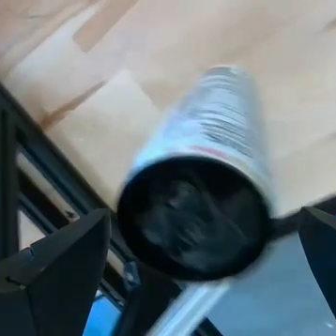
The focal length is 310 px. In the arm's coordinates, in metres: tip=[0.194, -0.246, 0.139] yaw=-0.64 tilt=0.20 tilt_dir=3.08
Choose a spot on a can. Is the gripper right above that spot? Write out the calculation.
Can: at (205, 177)
Going straight down, the gripper lands at: (207, 222)
Error right in the picture ~ -0.001 m
Error up in the picture ~ 0.022 m
Picture right, in the arm's axes = (cos(yaw), sin(yaw)) = (cos(-0.64), sin(-0.64)) = (0.802, -0.597)
Picture up, in the arm's axes = (-sin(yaw), cos(yaw)) = (0.597, 0.802)
Move = error right * picture right + error up * picture up = -0.001 * (0.802, -0.597) + 0.022 * (0.597, 0.802) = (0.012, 0.018) m
Goal = tip + move = (0.194, -0.246) + (0.012, 0.018) = (0.206, -0.228) m
Length of the move = sqrt(0.012**2 + 0.018**2) = 0.022 m
Lined up (within 0.02 m)? 0.022 >= 0.02, so no
